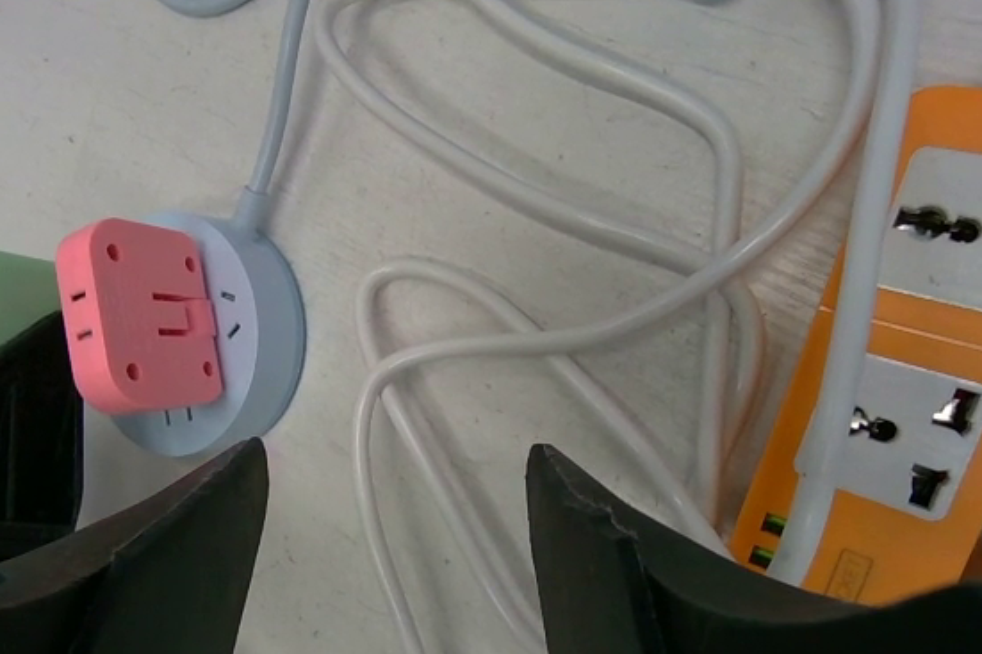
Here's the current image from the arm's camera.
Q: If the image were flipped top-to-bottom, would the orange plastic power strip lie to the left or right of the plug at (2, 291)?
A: Right.
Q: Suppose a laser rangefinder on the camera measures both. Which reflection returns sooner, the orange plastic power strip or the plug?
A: The orange plastic power strip.
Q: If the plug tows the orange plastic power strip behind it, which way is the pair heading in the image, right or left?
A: Left.
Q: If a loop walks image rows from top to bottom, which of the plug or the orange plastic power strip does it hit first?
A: The plug.
